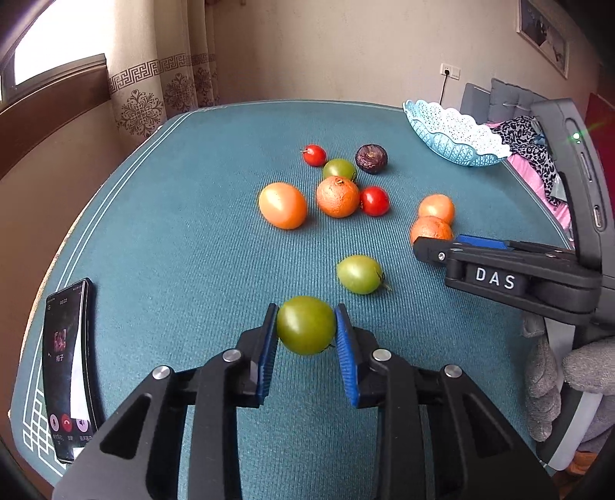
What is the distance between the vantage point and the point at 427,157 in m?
0.322

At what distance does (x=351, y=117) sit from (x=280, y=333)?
1.510 ft

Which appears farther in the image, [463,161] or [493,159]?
[463,161]

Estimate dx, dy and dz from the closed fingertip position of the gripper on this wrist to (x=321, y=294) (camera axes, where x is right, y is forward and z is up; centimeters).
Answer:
(1.3, 3.8, 0.5)

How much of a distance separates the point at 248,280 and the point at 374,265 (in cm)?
9.1

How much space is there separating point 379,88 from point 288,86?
0.594m

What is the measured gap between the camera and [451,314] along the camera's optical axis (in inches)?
6.22

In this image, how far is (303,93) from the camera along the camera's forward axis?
1.253 meters

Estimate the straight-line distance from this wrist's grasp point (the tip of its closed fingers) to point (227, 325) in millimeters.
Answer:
57

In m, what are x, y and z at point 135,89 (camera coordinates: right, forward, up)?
(-0.448, 0.387, 0.431)

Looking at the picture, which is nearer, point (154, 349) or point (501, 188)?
point (154, 349)

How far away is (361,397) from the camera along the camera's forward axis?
2.40 inches

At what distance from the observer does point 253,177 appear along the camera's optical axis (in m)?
0.257

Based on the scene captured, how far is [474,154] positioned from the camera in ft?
0.840

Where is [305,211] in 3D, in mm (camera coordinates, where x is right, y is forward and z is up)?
(1, 197, 34)

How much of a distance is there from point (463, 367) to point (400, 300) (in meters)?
0.074

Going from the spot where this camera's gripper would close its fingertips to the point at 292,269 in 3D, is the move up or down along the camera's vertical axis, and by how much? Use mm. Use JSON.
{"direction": "up", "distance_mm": 22}

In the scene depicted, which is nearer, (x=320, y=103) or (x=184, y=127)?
(x=184, y=127)

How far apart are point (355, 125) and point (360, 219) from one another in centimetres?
27.3

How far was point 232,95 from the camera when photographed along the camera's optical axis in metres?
1.206

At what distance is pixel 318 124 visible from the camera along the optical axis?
0.379m

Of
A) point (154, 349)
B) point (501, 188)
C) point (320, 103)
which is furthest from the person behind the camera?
point (320, 103)

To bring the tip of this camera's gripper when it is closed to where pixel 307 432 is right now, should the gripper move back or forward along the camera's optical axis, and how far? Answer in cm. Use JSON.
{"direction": "back", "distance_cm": 2.4}

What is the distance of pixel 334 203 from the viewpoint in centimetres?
20.1

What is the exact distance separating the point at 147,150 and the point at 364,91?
1.436 m

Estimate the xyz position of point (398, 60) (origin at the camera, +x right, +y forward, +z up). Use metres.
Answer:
(0.606, 1.064, 1.248)

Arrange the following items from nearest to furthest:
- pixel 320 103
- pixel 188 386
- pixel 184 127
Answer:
1. pixel 188 386
2. pixel 184 127
3. pixel 320 103
